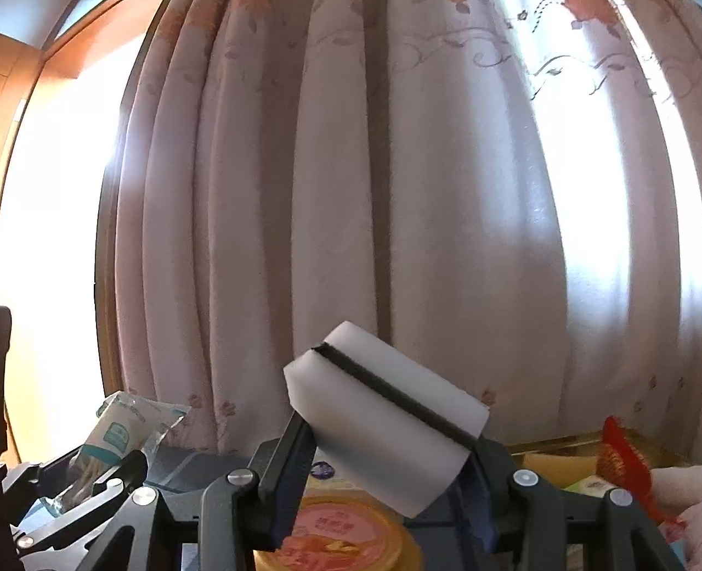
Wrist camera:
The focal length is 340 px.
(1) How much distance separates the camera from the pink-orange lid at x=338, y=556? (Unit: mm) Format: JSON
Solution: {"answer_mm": 147}
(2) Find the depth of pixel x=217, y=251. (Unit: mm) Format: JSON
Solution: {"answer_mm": 326}
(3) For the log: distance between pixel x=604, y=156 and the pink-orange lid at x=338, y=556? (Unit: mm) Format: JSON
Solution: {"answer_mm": 477}
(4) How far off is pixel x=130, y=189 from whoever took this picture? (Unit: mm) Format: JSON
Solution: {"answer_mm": 344}
